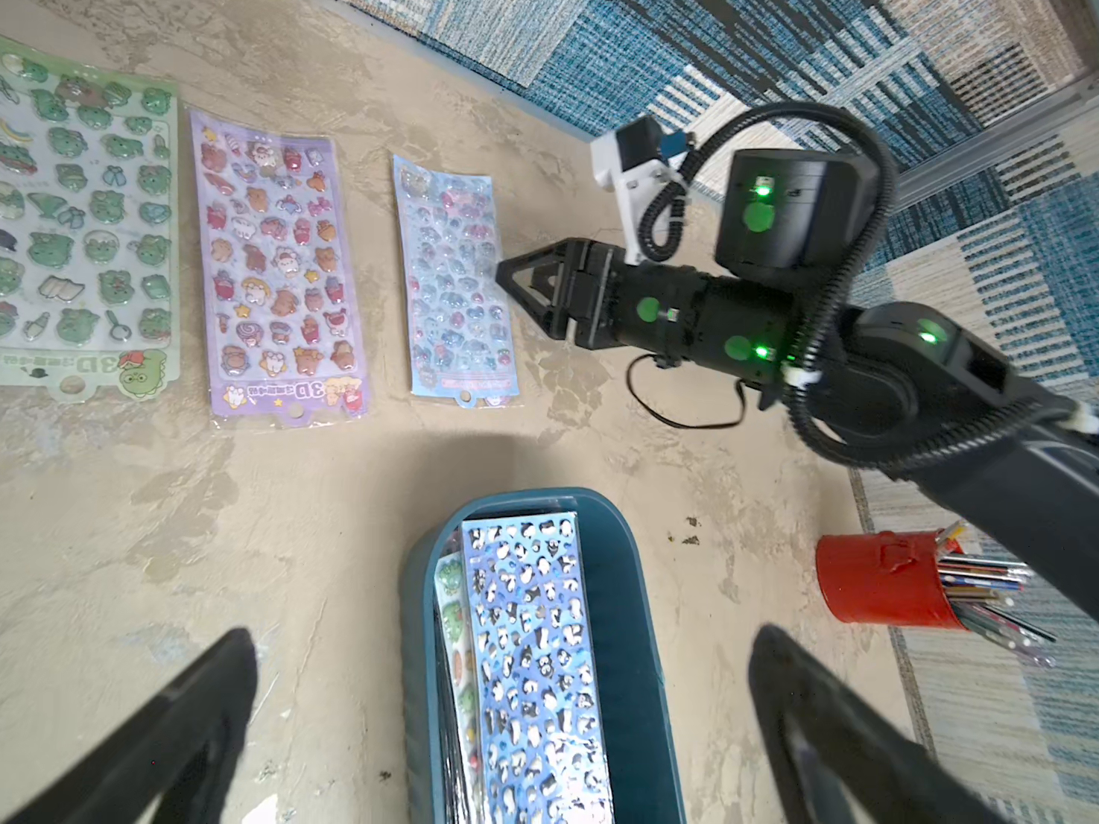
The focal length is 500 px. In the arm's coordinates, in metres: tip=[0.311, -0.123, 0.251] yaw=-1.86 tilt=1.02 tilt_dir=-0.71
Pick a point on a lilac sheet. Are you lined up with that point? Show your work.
Lilac sheet: at (279, 275)
Spot straight below the gripper: (272, 619)
Error right in the image ≈ -0.030 m
Error up in the image ≈ 0.192 m
Image right, in the arm's axes = (cos(yaw), sin(yaw)) = (cos(-1.86), sin(-1.86)) = (-0.285, -0.958)
Image up, in the arm's axes = (-sin(yaw), cos(yaw)) = (0.958, -0.285)
Move = error right × image right + error up × image up = -0.030 × (-0.285, -0.958) + 0.192 × (0.958, -0.285) = (0.192, -0.026) m
Target = tip + move = (0.311, -0.123) + (0.192, -0.026) = (0.503, -0.149) m
Distance to move = √(0.192² + (-0.026)²) = 0.194 m
Lined up (within 0.02 m)? 0.194 ≥ 0.02, so no
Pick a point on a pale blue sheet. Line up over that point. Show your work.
Pale blue sheet: at (458, 286)
Spot straight below the gripper: (272, 619)
Error right in the image ≈ 0.098 m
Error up in the image ≈ 0.226 m
Image right, in the arm's axes = (cos(yaw), sin(yaw)) = (cos(-1.86), sin(-1.86)) = (-0.285, -0.958)
Image up, in the arm's axes = (-sin(yaw), cos(yaw)) = (0.958, -0.285)
Move = error right × image right + error up × image up = 0.098 × (-0.285, -0.958) + 0.226 × (0.958, -0.285) = (0.189, -0.158) m
Target = tip + move = (0.311, -0.123) + (0.189, -0.158) = (0.500, -0.281) m
Distance to move = √(0.189² + (-0.158)²) = 0.246 m
Lined up to begin with (within 0.02 m)? 0.246 ≥ 0.02, so no
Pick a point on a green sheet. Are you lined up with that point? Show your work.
Green sheet: at (59, 215)
Spot straight below the gripper: (272, 619)
Error right in the image ≈ -0.143 m
Error up in the image ≈ 0.188 m
Image right, in the arm's axes = (cos(yaw), sin(yaw)) = (cos(-1.86), sin(-1.86)) = (-0.285, -0.958)
Image up, in the arm's axes = (-sin(yaw), cos(yaw)) = (0.958, -0.285)
Move = error right × image right + error up × image up = -0.143 × (-0.285, -0.958) + 0.188 × (0.958, -0.285) = (0.221, 0.083) m
Target = tip + move = (0.311, -0.123) + (0.221, 0.083) = (0.532, -0.040) m
Distance to move = √(0.221² + 0.083²) = 0.236 m
Lined up (within 0.02 m)? 0.236 ≥ 0.02, so no
